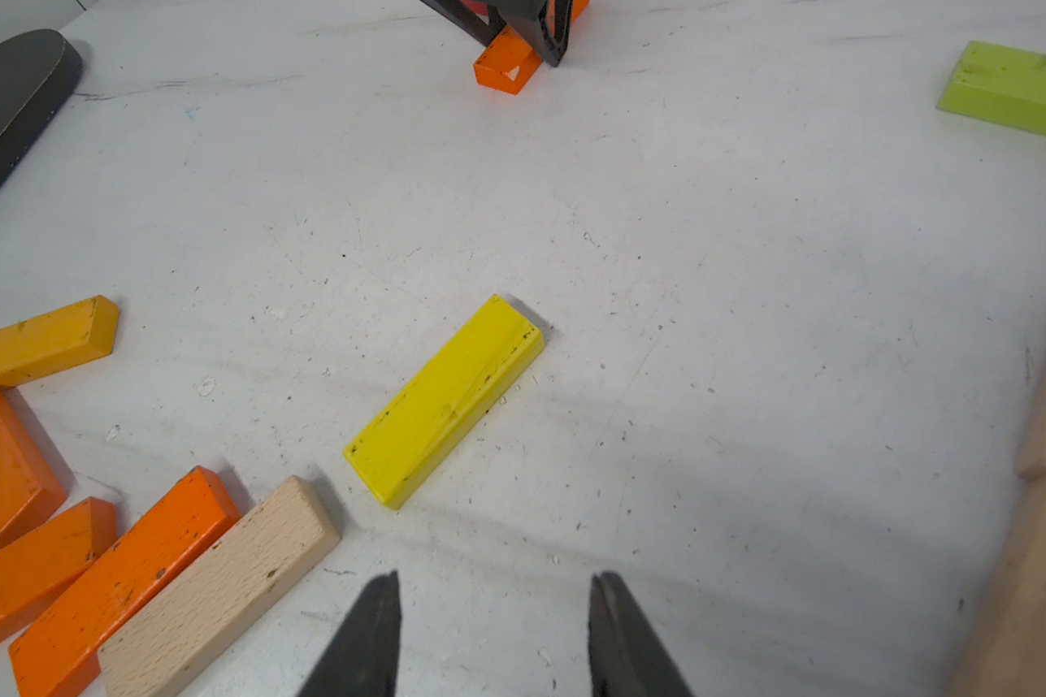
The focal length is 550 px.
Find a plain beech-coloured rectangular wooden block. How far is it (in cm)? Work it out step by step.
Pixel: (284, 538)
Edges: (182, 573), (240, 634)
Span in pixels = sqrt((240 - 182)^2 + (634 - 573)^2) = 84 px
True span: about 3.1 cm
Depth = focal length * true span / span in pixels = 550 * 3.1 / 84 = 20.3 cm
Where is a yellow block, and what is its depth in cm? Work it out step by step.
Pixel: (462, 382)
Edges: (366, 485), (521, 315)
Span in pixels = sqrt((521 - 366)^2 + (485 - 315)^2) = 230 px
True span: about 8.8 cm
Depth = focal length * true span / span in pixels = 550 * 8.8 / 230 = 21.0 cm
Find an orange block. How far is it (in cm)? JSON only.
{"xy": [192, 517], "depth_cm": 21.9}
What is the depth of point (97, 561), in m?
0.22
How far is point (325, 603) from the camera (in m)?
0.20
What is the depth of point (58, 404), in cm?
28.1
